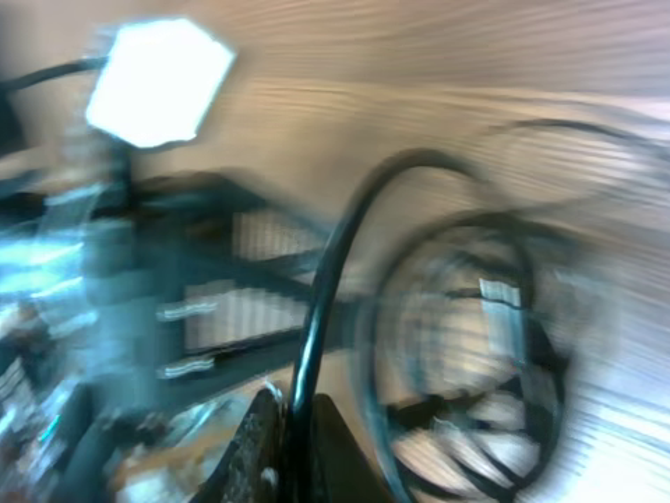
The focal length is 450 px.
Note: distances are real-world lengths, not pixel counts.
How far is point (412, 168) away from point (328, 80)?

13.4 cm

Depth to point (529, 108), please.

31.7 cm

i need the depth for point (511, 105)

32.5 cm

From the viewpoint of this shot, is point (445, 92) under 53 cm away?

yes

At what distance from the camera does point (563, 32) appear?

29.6 cm

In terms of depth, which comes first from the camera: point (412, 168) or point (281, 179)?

point (412, 168)

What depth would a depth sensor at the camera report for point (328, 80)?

44.6 cm

